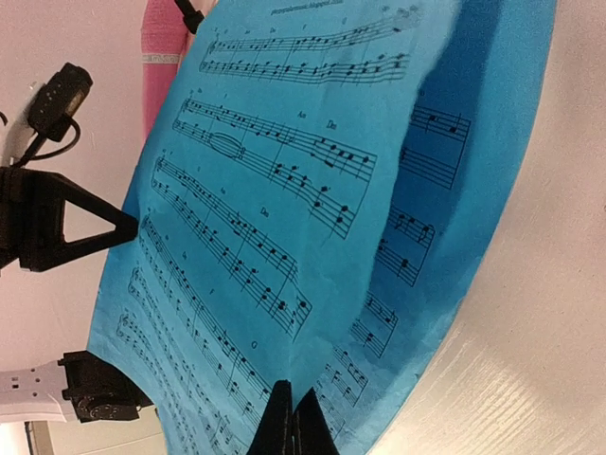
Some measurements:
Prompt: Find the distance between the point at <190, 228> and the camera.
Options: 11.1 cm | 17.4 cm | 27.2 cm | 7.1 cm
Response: 17.4 cm

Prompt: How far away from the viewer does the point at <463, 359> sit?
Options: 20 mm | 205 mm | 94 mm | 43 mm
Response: 94 mm

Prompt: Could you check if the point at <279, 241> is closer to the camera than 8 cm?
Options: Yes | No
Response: No

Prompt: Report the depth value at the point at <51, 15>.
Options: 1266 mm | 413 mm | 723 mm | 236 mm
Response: 236 mm

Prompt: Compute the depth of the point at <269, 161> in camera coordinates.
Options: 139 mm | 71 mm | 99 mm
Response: 139 mm

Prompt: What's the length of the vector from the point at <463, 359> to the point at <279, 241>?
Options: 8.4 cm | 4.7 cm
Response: 8.4 cm

